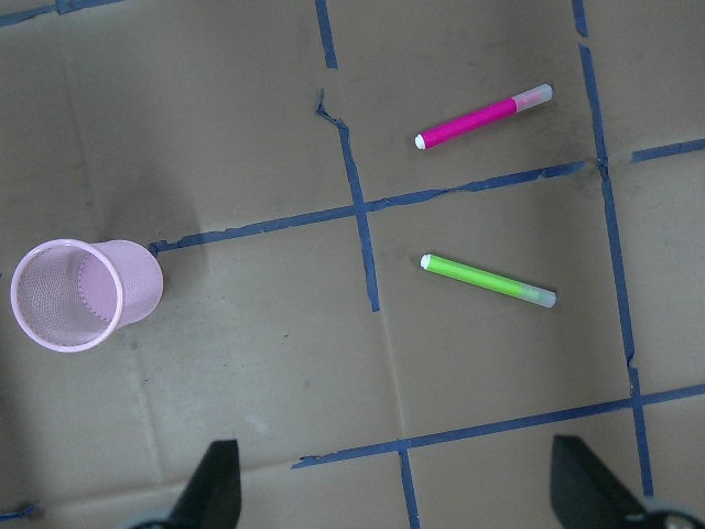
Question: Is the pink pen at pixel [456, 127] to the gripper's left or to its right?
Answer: Right, no doubt.

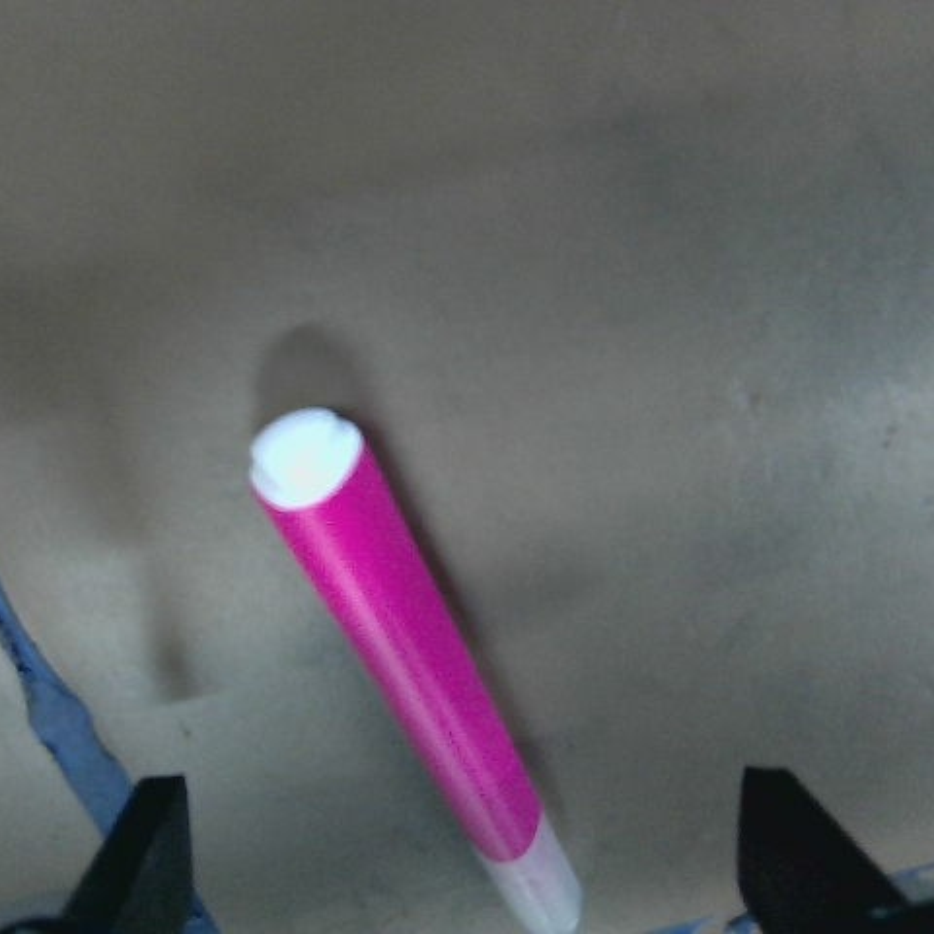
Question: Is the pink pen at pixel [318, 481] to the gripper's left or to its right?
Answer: Left, no doubt.

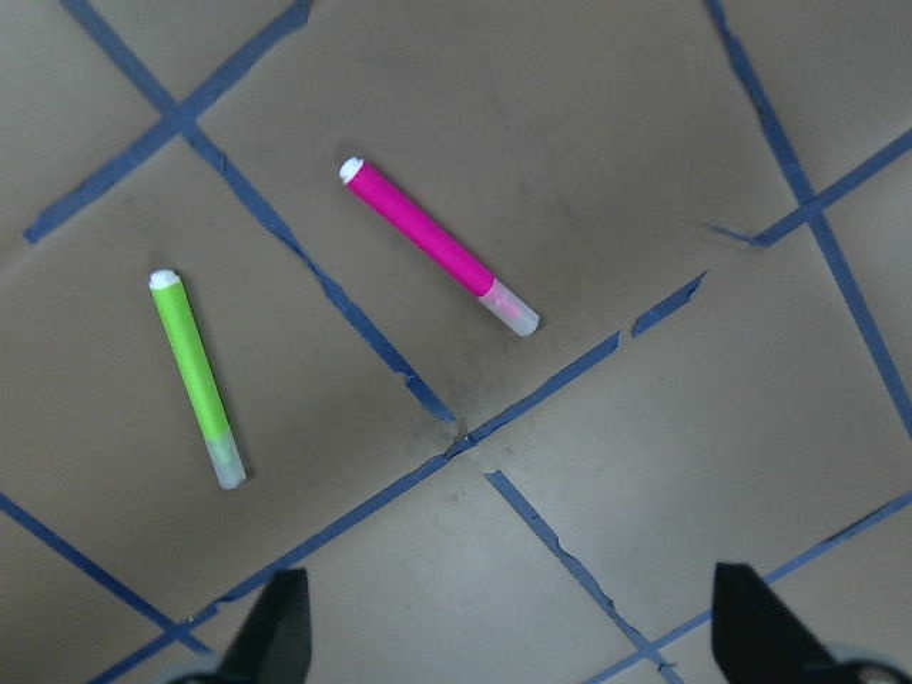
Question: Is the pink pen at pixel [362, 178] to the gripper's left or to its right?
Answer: Left, no doubt.

